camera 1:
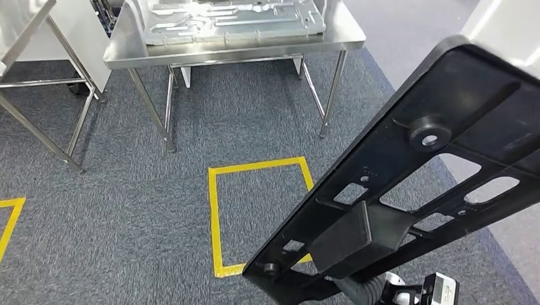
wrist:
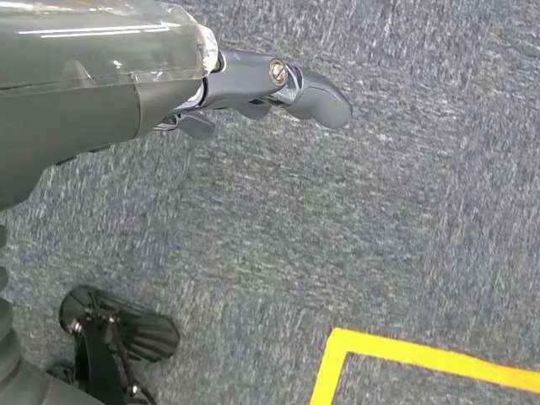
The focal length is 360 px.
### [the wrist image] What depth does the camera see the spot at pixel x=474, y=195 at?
0.584m

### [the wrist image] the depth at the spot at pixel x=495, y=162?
0.583m

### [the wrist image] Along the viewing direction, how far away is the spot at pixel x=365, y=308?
0.587m

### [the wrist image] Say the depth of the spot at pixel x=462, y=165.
0.580m

